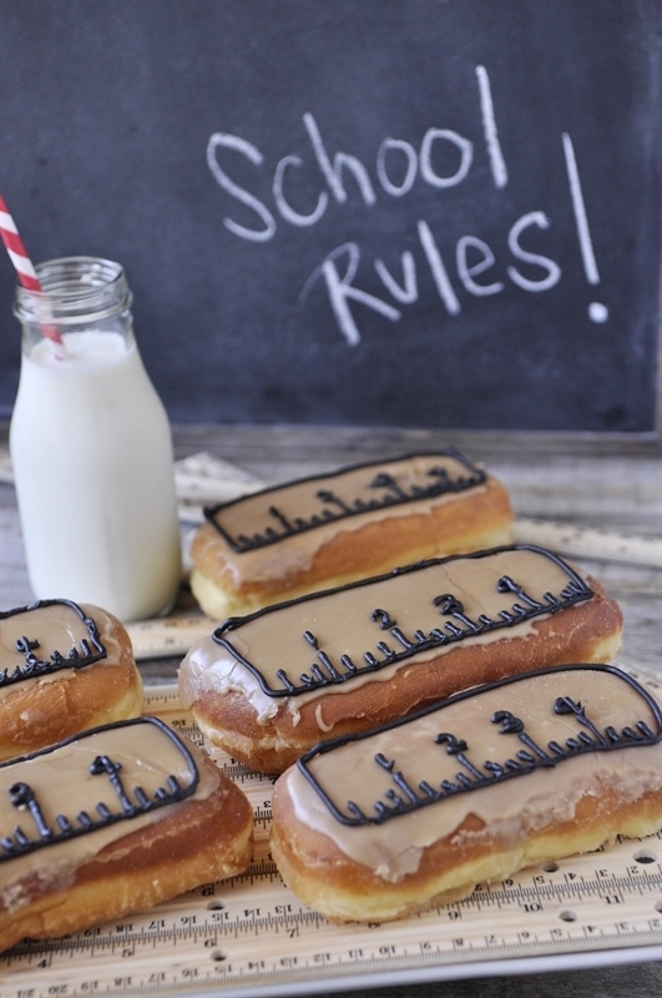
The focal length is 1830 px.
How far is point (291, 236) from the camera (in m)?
0.780
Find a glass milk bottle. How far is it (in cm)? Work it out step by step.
Position in the image: (92, 447)
Endpoints: (67, 257), (115, 614)
Size in pixels = sqrt((115 - 67)**2 + (614 - 257)**2) = 360 px
Actual size ~ 12.7 cm
Distance from the camera = focal length * actual size / size in pixels = 1830 * 12.7 / 360 = 64.6 cm
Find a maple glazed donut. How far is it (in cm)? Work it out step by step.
Position in the image: (388, 650)
Endpoints: (182, 702), (601, 590)
Size in pixels = sqrt((601 - 182)**2 + (702 - 590)**2) = 434 px
Actual size ~ 13.8 cm
Distance from the camera = focal length * actual size / size in pixels = 1830 * 13.8 / 434 = 58.2 cm
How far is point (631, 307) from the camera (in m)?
0.776
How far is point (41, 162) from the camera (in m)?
0.766
